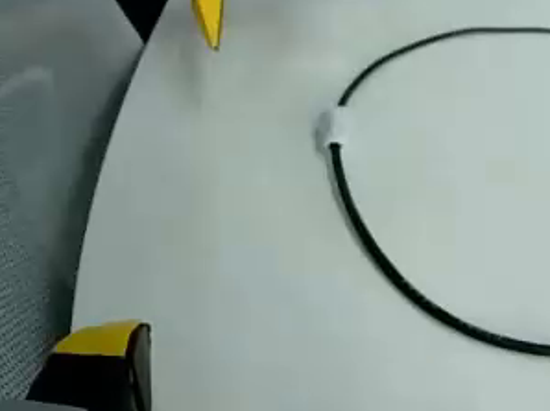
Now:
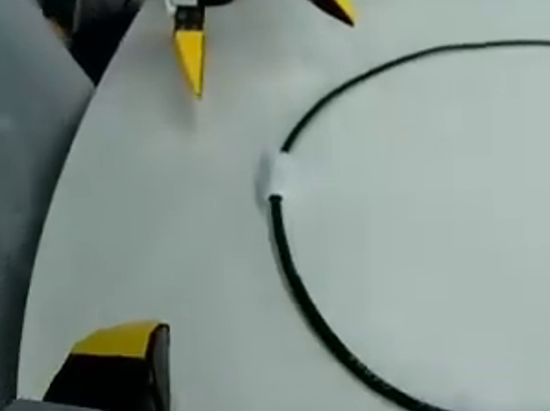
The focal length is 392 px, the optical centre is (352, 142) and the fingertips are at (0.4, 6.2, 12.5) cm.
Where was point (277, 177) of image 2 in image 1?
[337, 127]
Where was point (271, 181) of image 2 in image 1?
[331, 131]
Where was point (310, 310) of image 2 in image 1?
[368, 241]
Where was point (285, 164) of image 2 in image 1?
[343, 117]
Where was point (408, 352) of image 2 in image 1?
[450, 285]
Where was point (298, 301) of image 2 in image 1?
[357, 233]
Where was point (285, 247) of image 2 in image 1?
[345, 188]
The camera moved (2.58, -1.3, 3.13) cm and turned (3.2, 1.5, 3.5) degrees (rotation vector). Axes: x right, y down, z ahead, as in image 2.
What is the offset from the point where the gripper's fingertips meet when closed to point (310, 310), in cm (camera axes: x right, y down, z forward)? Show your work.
Match in image 1: (368, 241)
Lens distortion: large, but it mostly cancels out here
Without the rotation = (368, 241) rotated by (-3.2, -1.5, -3.5) degrees = (365, 264)
Shift in x = 365 - 310 = 55 px
Pixels from centre = 365 - 352 = 13 px
Depth = (focal length × move right - pixels from centre × move ahead) / shift = (392 × 2.58 - 13 × 3.13) / 55 = (1011.36 - 40.69) / 55 = 970.67 / 55 = 17.6 cm
Right of the camera ≈ -2.0 cm
Down from the camera ≈ 8.1 cm
From the fingertips = (right, down, depth) - fingertips = (-2.0, 8.1, 17.6) - (0.4, 6.2, 12.5) = (-2.4, 1.9, 5.1) cm
If I closed now, would that point be between the fingertips? no
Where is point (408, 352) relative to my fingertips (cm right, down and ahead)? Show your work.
Match in image 1: (450, 285)
Lens distortion: too large to triangulate
Depth ≈ 16.2 cm
Right of the camera ≈ 2.6 cm
Down from the camera ≈ 9.8 cm
From the fingertips = (right, down, depth) - fingertips = (2.6, 9.8, 16.2) - (0.4, 6.2, 12.5) = (2.2, 3.6, 3.7) cm
If I closed now, would that point be between the fingertips? no
